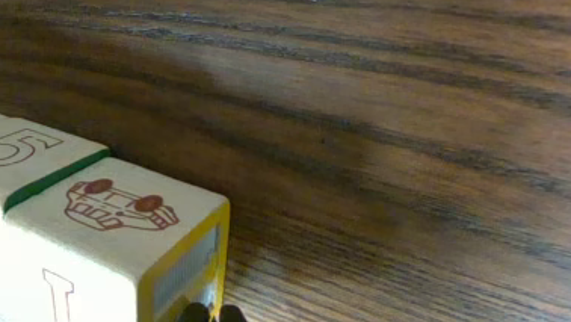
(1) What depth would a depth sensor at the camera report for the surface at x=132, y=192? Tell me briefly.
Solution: Depth: 9 centimeters.
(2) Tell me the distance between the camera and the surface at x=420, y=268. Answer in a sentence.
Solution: The depth is 9 centimeters.
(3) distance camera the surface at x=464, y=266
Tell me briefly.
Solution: 9 centimeters from the camera.
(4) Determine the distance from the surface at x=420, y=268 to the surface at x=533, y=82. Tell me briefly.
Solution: Best guess: 4 centimeters.
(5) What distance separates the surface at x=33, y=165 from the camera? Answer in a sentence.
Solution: The surface at x=33, y=165 sits about 9 centimeters away.
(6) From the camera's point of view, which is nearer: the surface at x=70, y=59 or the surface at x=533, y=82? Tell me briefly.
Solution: The surface at x=533, y=82, I think.
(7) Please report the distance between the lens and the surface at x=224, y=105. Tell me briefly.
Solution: Approximately 9 centimeters.
